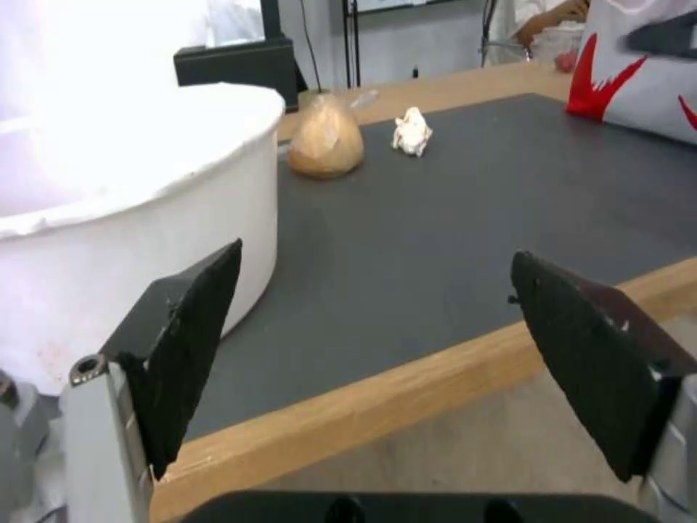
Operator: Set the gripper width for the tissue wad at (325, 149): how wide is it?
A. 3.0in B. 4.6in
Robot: A
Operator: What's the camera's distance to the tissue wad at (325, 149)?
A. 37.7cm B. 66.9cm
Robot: A
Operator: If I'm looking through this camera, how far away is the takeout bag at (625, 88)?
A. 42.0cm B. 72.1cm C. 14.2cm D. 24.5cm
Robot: A
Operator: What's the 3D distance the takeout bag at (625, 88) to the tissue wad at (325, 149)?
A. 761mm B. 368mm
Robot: B
